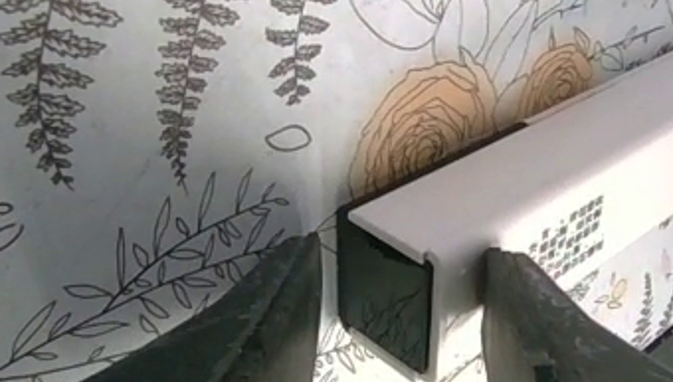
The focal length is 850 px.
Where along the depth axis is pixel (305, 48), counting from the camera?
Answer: 13.6 centimeters from the camera.
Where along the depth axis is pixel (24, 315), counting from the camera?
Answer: 12.2 centimeters from the camera.
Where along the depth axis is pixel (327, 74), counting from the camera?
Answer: 14.1 centimeters from the camera.
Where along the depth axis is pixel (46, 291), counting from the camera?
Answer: 12.3 centimeters from the camera.
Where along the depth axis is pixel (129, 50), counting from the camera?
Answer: 11.6 centimeters from the camera.
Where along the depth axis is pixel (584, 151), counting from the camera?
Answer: 16.7 centimeters from the camera.
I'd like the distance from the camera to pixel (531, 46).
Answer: Roughly 17.6 centimeters from the viewpoint.
